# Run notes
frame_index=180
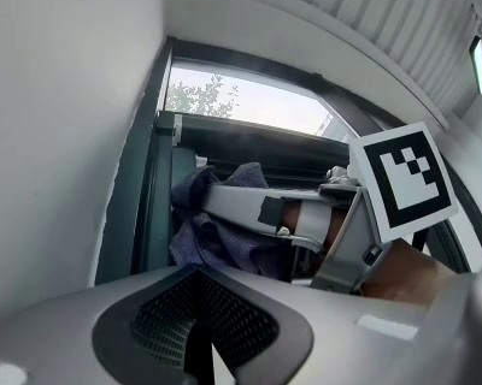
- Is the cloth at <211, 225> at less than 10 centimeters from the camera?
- no
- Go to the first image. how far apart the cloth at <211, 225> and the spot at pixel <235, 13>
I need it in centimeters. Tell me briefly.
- About 108.8 centimeters, straight-line.
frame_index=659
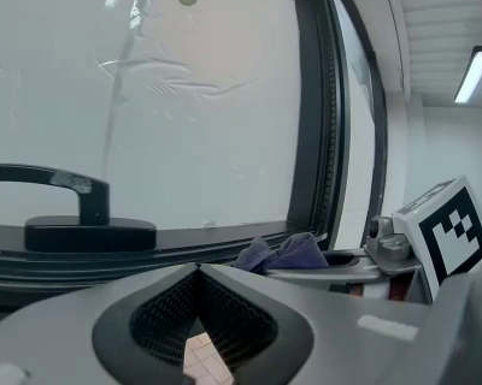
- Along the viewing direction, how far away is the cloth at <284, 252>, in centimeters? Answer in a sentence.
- I'd estimate 17.0 centimeters.
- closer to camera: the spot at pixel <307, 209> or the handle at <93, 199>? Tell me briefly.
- Going with the handle at <93, 199>.
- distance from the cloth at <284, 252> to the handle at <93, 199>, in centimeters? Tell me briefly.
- Just about 17.3 centimeters.
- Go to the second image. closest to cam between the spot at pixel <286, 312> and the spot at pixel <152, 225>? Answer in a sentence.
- The closer one is the spot at pixel <286, 312>.
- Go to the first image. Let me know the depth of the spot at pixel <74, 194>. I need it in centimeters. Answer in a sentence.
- The depth is 8.8 centimeters.
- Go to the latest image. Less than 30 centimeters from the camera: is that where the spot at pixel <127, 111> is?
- yes
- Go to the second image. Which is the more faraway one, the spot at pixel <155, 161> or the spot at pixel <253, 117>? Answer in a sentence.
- The spot at pixel <253, 117> is deeper.
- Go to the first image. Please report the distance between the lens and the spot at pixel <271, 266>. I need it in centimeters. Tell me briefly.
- Roughly 15.4 centimeters from the viewpoint.
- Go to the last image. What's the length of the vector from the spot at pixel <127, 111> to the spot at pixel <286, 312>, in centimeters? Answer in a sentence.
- That's roughly 21.3 centimeters.
